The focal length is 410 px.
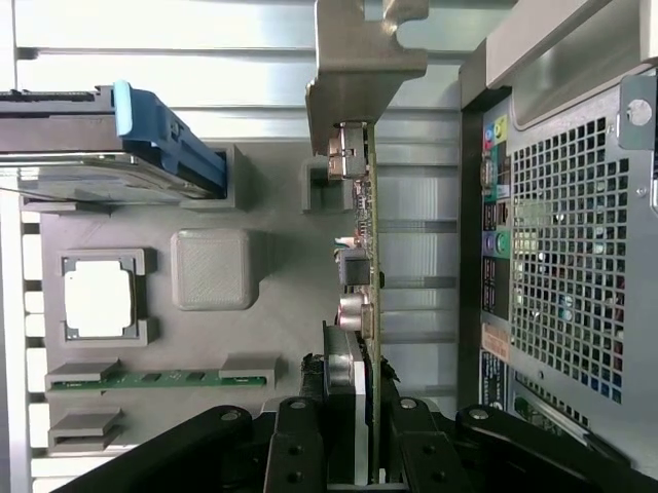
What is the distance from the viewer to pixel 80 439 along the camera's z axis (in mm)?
261

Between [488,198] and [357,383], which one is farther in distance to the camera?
[488,198]

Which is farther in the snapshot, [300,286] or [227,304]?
[300,286]

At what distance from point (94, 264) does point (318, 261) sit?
5.79 inches

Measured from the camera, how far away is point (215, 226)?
0.275 meters

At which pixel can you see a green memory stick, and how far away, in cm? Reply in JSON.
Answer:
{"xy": [153, 380], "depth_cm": 26.2}

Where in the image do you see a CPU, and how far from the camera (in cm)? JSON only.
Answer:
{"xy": [97, 297], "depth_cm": 26.1}

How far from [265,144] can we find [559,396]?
0.226m

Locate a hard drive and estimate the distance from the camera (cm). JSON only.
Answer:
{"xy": [93, 145], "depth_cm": 12.7}

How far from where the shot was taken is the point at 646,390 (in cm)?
13.8

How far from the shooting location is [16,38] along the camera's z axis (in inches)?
10.90

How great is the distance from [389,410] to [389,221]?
189 mm

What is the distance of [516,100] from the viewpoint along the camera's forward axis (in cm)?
23.1

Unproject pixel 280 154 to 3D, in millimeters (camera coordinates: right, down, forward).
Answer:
(-33, -67, 279)

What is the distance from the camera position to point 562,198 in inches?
7.32

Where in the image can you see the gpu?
(372, 256)

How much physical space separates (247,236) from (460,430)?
8.9cm

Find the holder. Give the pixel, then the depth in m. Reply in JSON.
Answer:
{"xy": [250, 365], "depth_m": 0.270}

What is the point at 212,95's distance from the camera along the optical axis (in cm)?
28.1

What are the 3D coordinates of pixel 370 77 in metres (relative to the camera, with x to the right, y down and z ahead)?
(0.010, -0.042, 0.097)

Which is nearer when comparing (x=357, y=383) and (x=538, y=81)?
(x=357, y=383)

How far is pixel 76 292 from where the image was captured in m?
0.260
